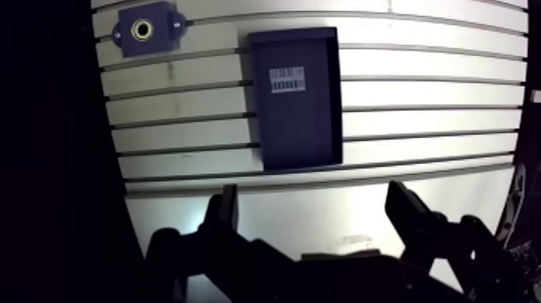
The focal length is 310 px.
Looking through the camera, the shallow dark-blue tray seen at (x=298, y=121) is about 47.1 cm away.
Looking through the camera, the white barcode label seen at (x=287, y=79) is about 44.7 cm away.
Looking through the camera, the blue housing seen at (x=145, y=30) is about 40.3 cm away.
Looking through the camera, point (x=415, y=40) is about 42.5 cm away.
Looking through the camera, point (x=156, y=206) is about 52.3 cm away.
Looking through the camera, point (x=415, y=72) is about 44.4 cm away.
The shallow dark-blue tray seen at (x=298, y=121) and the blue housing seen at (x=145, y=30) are 26.9 cm apart.
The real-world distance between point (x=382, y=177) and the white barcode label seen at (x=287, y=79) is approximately 24.4 cm.
